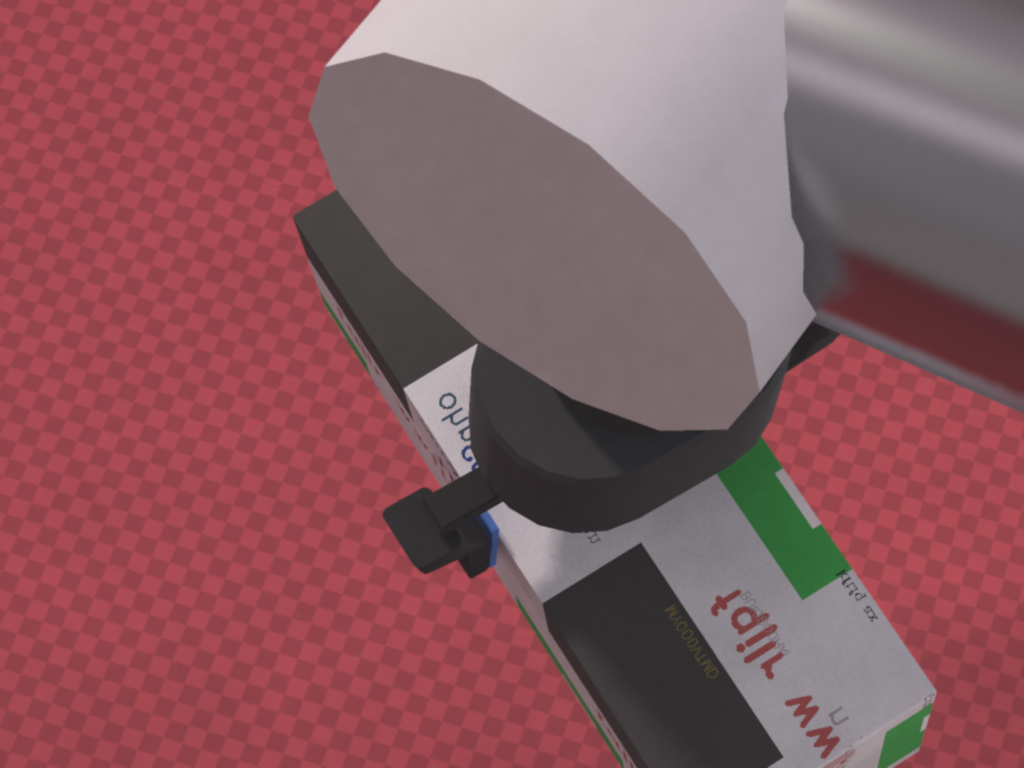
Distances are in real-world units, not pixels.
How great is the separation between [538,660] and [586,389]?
120.1cm

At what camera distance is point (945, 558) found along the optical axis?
1.811 meters

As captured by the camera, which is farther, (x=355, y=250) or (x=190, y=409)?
(x=190, y=409)

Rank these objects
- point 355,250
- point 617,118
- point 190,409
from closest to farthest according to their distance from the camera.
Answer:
point 617,118
point 355,250
point 190,409

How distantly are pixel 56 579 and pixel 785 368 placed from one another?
1.143 metres

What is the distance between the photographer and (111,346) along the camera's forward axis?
1873mm

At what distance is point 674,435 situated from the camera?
27.92 inches

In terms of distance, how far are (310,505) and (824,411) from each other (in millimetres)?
319

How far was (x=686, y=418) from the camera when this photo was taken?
574mm

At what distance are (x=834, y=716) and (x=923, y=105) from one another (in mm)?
262

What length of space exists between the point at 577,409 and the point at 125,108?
4.221 ft

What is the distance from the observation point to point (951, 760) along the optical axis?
5.756ft

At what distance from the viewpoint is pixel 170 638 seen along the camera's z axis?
1787 millimetres

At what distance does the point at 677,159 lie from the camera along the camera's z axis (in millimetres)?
517

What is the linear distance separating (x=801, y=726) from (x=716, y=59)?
26.4 centimetres

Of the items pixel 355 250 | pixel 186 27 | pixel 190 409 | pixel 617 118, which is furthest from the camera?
pixel 186 27

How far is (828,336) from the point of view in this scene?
2.514ft

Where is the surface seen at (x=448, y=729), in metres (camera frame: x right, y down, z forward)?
(-0.037, 0.201, 1.762)

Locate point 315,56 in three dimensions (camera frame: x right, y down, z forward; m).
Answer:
(-0.128, -0.213, 1.968)

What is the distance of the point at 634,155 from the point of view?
1.687ft

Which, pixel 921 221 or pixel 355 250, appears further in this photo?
pixel 355 250

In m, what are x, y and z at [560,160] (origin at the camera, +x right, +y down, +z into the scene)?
(0.008, -0.038, 0.522)
